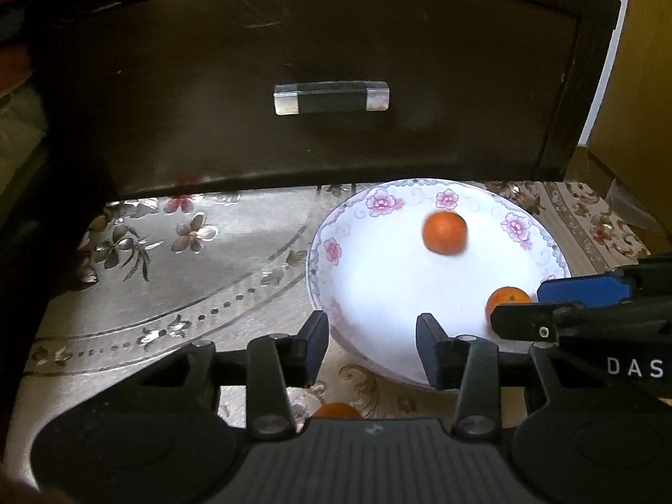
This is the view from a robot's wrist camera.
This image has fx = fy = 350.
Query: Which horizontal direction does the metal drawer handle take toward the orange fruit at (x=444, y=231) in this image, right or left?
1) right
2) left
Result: 1
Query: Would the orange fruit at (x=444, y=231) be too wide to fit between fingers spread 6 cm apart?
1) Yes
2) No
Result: 2
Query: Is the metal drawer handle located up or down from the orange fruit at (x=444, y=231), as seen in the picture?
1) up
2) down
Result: 1
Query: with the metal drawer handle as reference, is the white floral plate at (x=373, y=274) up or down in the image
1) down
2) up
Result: 1
